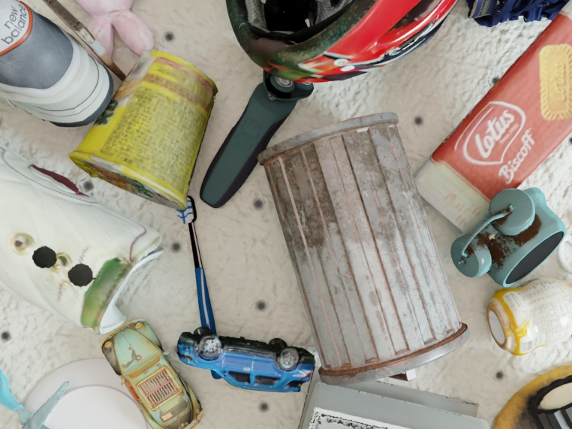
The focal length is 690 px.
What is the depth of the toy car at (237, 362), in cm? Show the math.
Edge pixels: (177, 349), (314, 370)
Real size: about 12.0 cm
Apparent size = sqrt((314 - 177)^2 + (370 - 349)^2) = 139 px
Depth = focal length * real size / apparent size = 690 * 12.0 / 139 = 59.6 cm
